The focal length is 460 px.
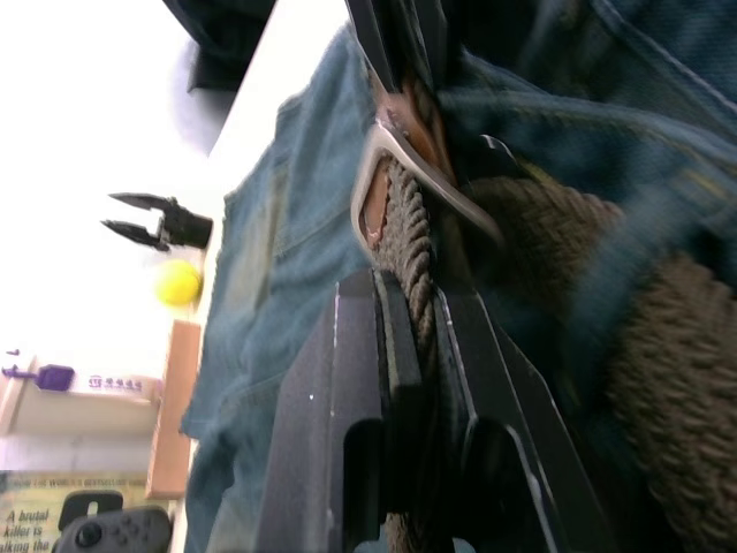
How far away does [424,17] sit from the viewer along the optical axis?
4.55 inches

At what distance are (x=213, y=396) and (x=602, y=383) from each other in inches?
16.33

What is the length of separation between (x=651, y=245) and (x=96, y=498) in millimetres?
637

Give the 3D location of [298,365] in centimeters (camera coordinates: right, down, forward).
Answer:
(-0.9, 1.4, 6.5)

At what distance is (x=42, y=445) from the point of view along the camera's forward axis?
1.756 feet

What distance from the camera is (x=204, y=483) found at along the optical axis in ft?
1.054

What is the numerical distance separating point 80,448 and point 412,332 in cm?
63.9

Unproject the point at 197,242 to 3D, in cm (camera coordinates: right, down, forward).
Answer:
(-25.8, -4.5, 70.4)

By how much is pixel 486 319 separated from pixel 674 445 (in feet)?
0.108

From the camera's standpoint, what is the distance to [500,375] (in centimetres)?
6.1

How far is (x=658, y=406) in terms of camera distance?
2.64 inches

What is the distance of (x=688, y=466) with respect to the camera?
2.46 inches

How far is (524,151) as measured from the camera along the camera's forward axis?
0.384 feet

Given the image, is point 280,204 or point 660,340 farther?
point 280,204

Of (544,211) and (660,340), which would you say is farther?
(544,211)

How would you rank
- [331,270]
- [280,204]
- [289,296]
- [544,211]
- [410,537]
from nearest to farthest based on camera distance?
[410,537], [544,211], [331,270], [289,296], [280,204]

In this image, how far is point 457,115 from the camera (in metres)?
0.124

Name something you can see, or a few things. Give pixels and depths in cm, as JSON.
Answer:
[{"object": "buckle", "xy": [396, 156], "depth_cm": 10.8}]
